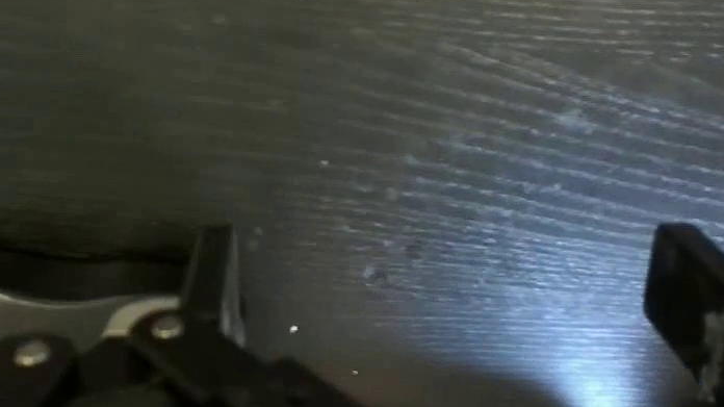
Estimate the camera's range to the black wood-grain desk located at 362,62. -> 33.7 cm
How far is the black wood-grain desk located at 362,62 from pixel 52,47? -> 13.4 cm
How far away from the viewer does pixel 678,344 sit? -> 15.7 cm
